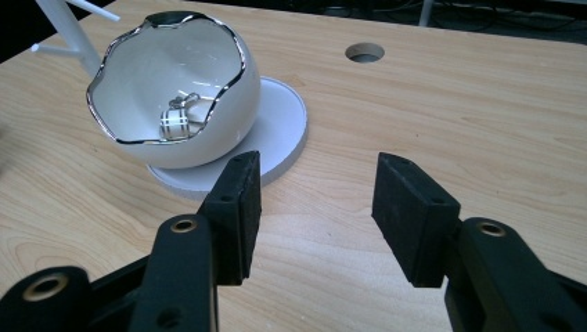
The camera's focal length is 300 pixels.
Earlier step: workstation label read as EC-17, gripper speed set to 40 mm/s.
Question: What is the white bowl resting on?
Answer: The white bowl is resting on a round, pale base on the table.

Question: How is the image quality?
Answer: The scene is fairly well lit, but the picture looks a little soft and grainy.

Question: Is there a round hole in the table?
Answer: Yes, there is a round hole in the tabletop.

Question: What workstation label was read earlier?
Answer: The workstation label was EC-17.

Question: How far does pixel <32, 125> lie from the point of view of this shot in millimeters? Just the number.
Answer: 367

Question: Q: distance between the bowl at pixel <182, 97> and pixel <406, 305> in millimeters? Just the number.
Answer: 262

